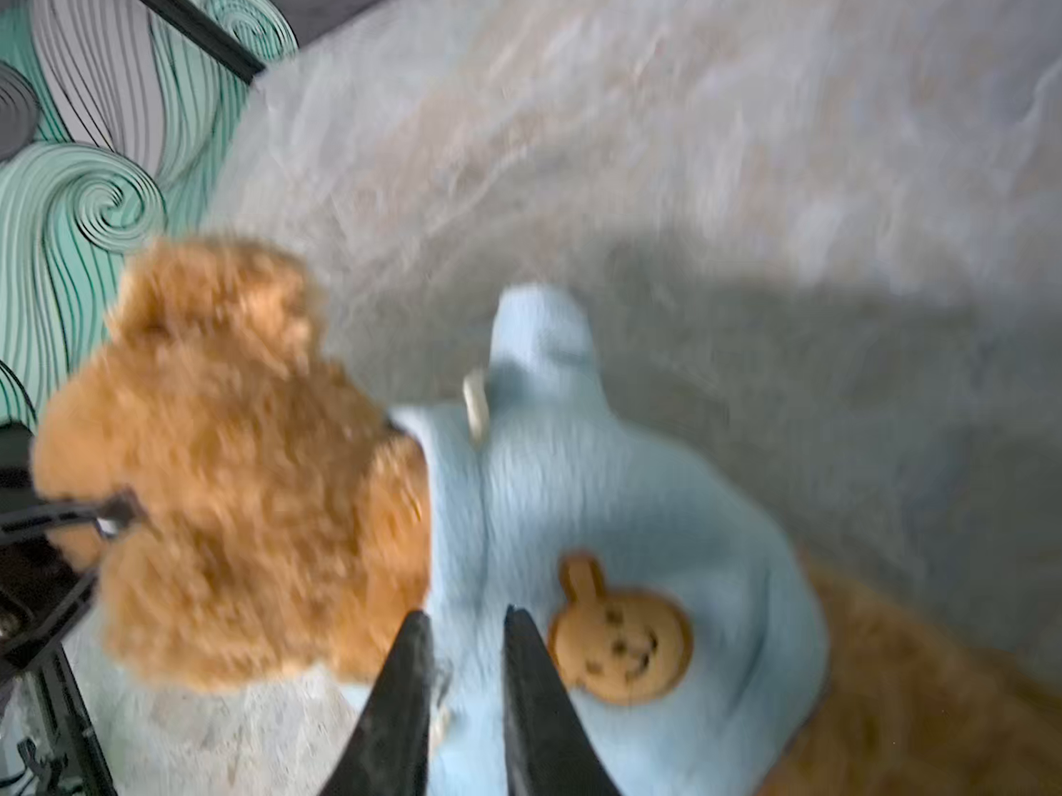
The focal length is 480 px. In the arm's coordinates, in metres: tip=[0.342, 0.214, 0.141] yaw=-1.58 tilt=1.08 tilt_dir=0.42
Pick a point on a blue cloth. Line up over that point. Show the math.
Blue cloth: at (565, 482)
Where the gripper would land: (658, 627)
Error right in the picture: about 0.013 m, ignoring height (the point only appears left of the landing spot because of the viewpoint)
Error up in the picture: about 0.032 m
Picture right, in the arm's axes = (cos(yaw), sin(yaw)) = (cos(-1.58), sin(-1.58)) = (-0.009, -1.000)
Picture up, in the arm's axes = (-sin(yaw), cos(yaw)) = (1.000, -0.009)
Move = error right * picture right + error up * picture up = 0.013 * (-0.009, -1.000) + 0.032 * (1.000, -0.009) = (0.032, -0.013) m
New position = tip + move = (0.342, 0.214) + (0.032, -0.013) = (0.374, 0.201) m
Distance to move = sqrt(0.032^2 + (-0.013)^2) = 0.035 m
Lined up before moving (within 0.02 m)? 0.035 >= 0.02, so no
